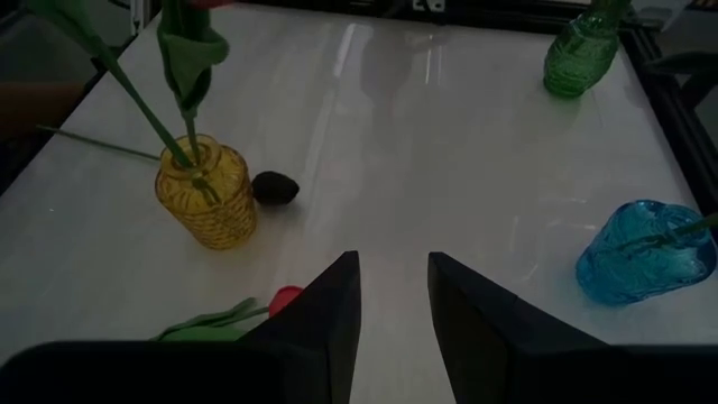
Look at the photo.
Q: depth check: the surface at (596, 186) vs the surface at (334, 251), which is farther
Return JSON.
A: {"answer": "surface at (596, 186)"}
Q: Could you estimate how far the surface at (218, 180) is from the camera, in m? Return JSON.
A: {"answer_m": 0.277}
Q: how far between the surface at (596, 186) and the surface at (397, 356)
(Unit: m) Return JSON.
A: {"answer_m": 0.285}
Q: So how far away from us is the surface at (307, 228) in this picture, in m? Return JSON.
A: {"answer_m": 0.354}
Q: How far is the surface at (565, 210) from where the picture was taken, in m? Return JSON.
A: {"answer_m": 0.375}
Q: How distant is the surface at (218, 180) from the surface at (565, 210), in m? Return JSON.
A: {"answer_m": 0.336}
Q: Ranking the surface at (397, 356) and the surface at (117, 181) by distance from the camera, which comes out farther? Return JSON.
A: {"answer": "surface at (117, 181)"}
